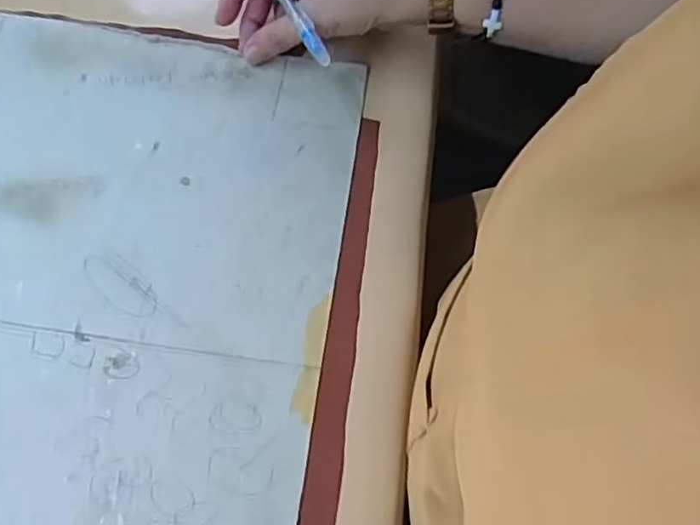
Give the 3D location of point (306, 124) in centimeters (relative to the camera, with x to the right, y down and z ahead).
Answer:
(-3.0, -9.1, 43.1)

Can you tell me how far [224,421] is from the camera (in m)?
0.352

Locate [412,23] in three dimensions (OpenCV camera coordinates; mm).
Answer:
(41, -159, 435)

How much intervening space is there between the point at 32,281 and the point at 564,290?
0.310m

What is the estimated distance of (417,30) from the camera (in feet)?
1.442

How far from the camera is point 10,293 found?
0.372 m

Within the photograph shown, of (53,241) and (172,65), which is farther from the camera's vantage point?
(172,65)

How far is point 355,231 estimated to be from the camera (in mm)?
401

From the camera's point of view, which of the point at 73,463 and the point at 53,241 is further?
the point at 53,241

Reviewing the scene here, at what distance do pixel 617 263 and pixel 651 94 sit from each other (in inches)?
1.85

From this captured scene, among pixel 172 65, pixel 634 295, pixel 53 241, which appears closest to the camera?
pixel 634 295

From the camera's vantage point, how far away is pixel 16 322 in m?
0.366

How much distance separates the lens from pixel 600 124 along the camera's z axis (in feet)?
0.639

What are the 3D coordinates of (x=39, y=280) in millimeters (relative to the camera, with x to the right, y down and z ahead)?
(-186, 11, 377)

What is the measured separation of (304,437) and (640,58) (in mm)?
250

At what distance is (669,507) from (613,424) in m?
0.026

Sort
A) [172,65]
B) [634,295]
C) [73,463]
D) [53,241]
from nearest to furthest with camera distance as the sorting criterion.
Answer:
[634,295], [73,463], [53,241], [172,65]

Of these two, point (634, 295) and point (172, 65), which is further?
point (172, 65)

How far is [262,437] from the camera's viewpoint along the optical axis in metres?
0.348

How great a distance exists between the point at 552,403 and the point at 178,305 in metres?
0.245

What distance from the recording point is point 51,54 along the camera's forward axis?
44.1cm

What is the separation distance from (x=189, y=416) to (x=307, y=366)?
72 mm

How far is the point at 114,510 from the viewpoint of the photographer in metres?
0.330
